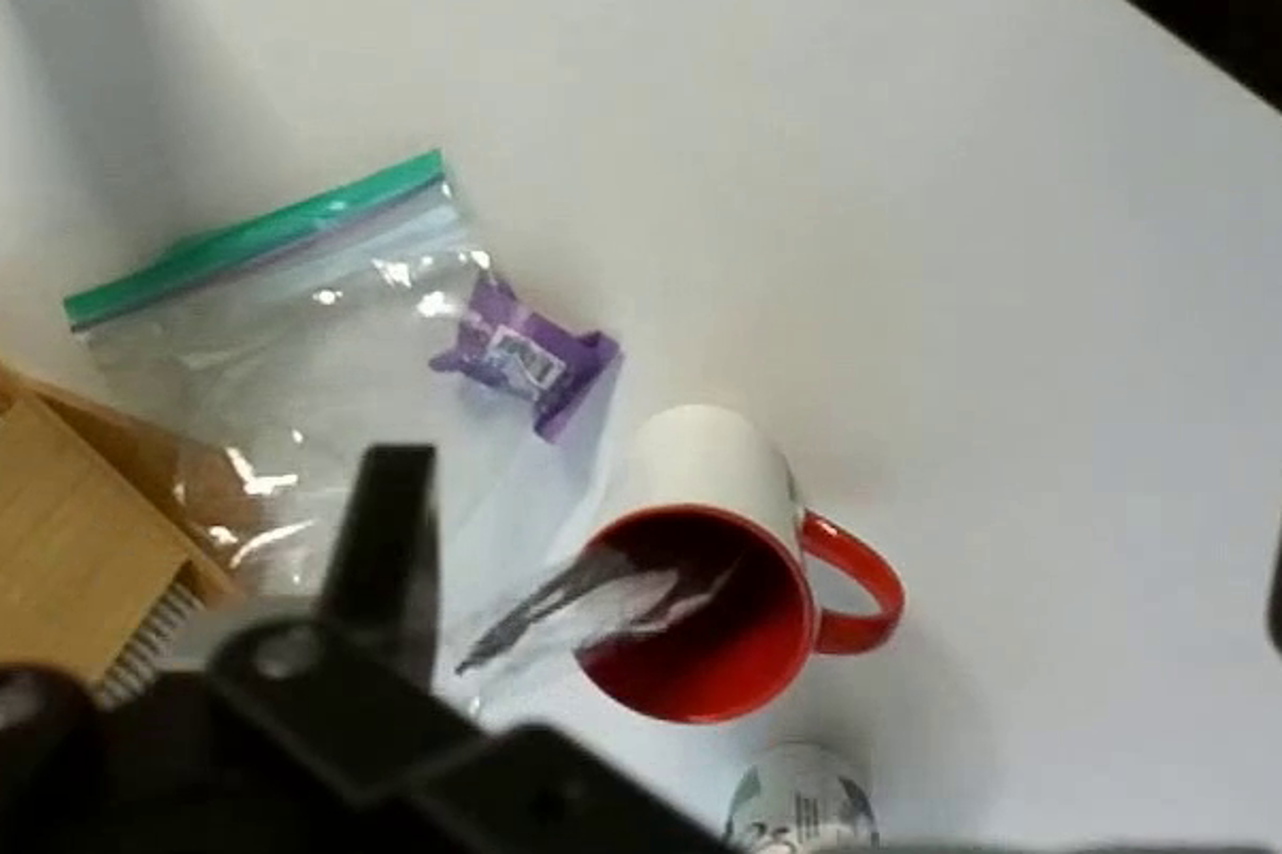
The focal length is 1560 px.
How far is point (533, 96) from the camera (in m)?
0.600
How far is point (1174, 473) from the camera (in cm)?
62.1
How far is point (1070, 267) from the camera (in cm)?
59.7
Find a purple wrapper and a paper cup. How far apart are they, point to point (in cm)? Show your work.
Purple wrapper: pixel (527, 356), depth ≈ 61.7 cm
Paper cup: pixel (801, 806), depth ≈ 63.8 cm
Difference across the image ≈ 21.5 cm
Depth difference = 63.8 - 61.7 = 2.1 cm
Distance = √(difference across the image² + depth difference²) = √(21.5² + 2.1²) = 21.6 cm
